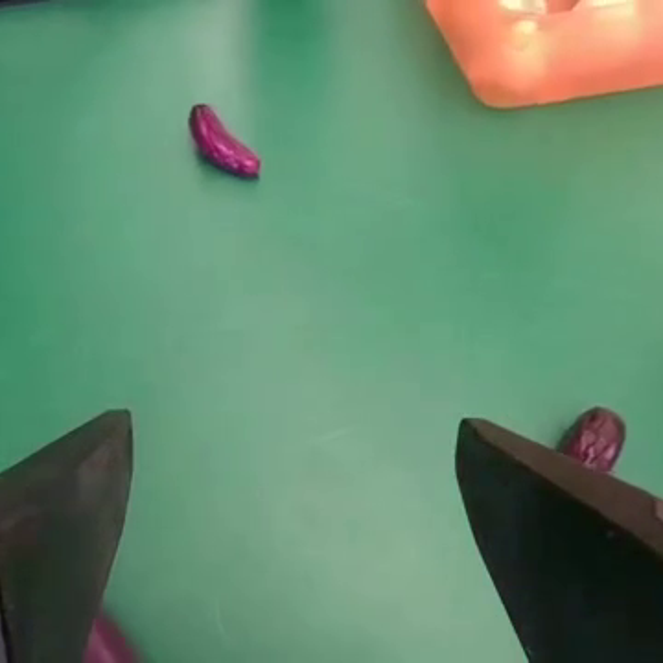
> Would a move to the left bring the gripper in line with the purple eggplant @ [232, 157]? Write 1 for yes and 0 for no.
1
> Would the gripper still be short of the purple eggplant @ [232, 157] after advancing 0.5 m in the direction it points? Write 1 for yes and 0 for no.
0
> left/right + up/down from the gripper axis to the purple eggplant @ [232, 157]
left by 0.019 m and up by 0.031 m
